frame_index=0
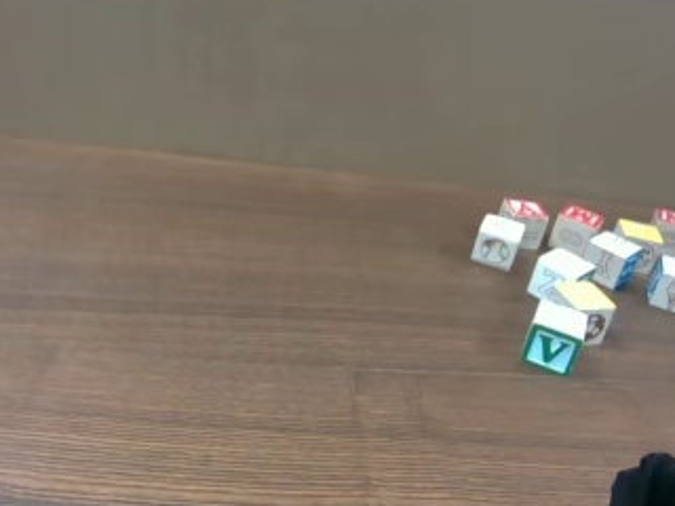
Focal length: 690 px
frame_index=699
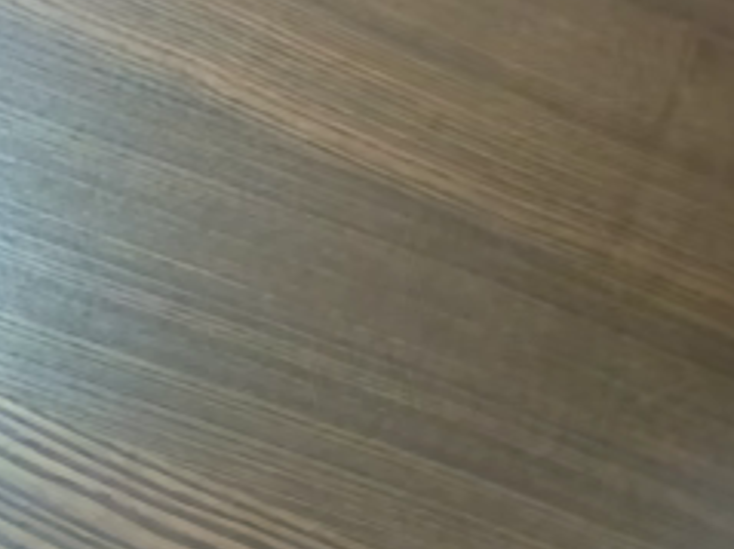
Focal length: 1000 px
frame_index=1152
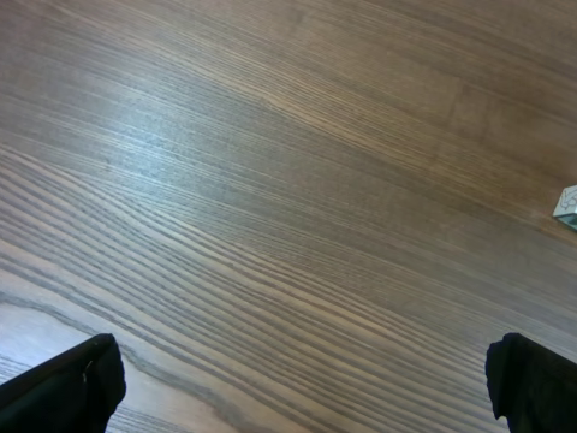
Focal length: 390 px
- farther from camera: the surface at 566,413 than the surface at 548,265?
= No.
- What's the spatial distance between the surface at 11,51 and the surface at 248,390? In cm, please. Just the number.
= 35.3
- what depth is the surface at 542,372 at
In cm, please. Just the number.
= 7.6
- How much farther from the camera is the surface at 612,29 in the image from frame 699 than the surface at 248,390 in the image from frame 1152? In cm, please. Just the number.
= 6.4
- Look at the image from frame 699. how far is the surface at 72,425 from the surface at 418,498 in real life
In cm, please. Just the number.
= 11.7
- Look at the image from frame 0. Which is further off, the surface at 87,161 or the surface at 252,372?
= surface at 87,161
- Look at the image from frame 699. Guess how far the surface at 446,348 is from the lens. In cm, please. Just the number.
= 34.3
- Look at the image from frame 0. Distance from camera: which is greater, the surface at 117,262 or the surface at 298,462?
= surface at 117,262
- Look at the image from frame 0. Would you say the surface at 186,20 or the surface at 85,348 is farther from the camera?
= surface at 186,20
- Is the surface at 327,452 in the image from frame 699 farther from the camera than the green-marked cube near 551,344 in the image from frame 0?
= No.
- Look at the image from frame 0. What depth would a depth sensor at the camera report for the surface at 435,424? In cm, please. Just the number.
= 36.4
